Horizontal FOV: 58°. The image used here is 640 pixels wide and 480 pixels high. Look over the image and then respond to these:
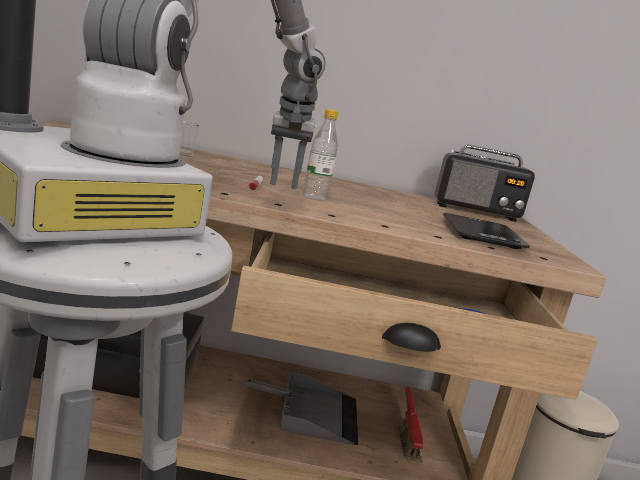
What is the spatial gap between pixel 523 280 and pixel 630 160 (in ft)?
2.692

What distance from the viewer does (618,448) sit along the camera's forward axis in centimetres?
202.4

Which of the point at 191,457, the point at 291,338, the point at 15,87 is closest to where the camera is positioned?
the point at 15,87

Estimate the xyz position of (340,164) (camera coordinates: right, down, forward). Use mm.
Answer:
(64, -237, 1805)

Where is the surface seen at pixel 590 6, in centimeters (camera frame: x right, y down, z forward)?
(78.3, -67.6, 166.3)

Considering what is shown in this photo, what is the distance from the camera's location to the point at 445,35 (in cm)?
169.7

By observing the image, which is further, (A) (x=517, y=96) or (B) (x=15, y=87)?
(A) (x=517, y=96)

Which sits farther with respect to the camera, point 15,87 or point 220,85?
point 220,85

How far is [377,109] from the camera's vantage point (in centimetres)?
175.9

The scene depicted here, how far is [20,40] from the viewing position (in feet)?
2.328

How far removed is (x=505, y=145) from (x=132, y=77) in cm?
136.9

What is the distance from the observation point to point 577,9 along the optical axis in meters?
1.667

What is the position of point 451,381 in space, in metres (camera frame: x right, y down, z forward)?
(0.426, 0.459, 1.861)

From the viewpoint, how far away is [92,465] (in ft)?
5.343

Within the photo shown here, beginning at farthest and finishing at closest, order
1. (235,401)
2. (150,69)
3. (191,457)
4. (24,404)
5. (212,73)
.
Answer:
(212,73) > (235,401) > (191,457) > (24,404) > (150,69)

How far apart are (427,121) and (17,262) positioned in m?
1.393

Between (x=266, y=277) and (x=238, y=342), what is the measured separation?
1.050 metres

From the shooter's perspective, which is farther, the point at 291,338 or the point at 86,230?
the point at 291,338

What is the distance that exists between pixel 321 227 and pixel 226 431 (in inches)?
25.34

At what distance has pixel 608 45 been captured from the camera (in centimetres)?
168.8

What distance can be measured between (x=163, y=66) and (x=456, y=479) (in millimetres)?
1285

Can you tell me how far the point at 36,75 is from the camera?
1.770 metres

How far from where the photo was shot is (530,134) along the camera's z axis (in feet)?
5.778
